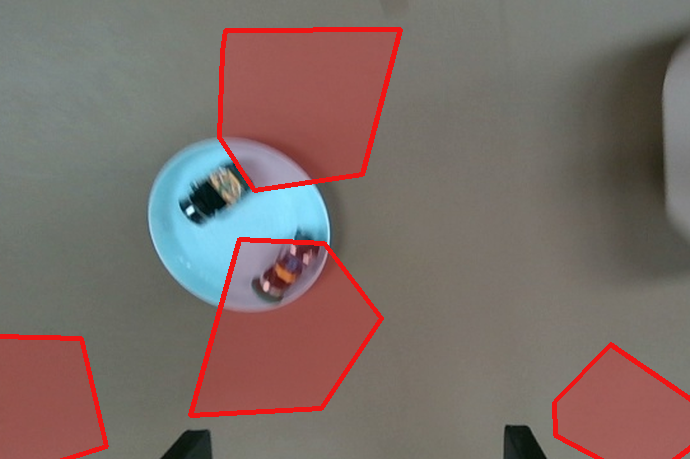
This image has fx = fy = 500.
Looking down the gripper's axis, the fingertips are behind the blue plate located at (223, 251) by 37.0 cm.
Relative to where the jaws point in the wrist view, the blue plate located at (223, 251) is 2.8 cm up.
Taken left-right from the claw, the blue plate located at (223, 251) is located 17.2 cm left.
